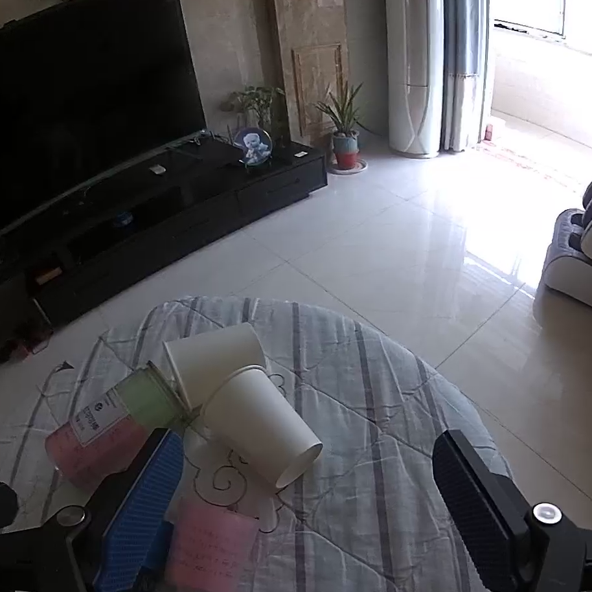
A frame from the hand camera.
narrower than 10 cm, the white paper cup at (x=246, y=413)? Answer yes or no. yes
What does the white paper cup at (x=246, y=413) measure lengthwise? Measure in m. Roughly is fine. 0.10 m
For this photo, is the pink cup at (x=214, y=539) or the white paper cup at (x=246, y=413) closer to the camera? the pink cup
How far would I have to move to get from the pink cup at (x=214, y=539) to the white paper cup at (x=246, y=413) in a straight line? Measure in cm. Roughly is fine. 11 cm
